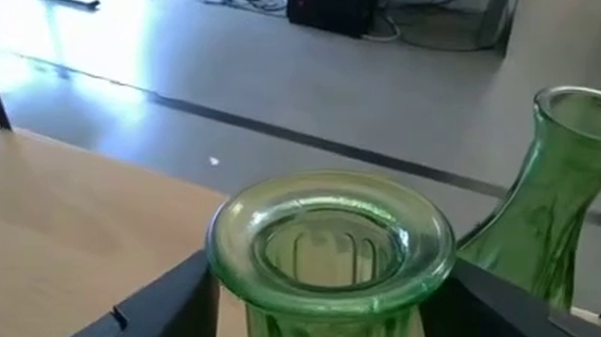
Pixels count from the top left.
How far back from point (224, 198) is point (171, 21) along the optical axis?
a) 99.0 inches
b) 169.9 inches
c) 57.6 inches
a
How far apart are point (420, 56) and point (224, 198) in real space, point to point?
a) 100.5 inches
b) 51.3 inches
a
Does the camera see point (384, 310) from a shorter distance than point (176, 210)?
a) No
b) Yes
b
Tell me how far into the scene point (394, 231) sits, measured from the camera.
a) 7.7 inches
b) 3.7 inches
b
What depth does the camera see point (108, 59) at?
a) 169.9 inches
b) 94.6 inches
b
Estimate the distance between the camera and point (420, 56).
a) 105.6 inches
b) 205.2 inches
a
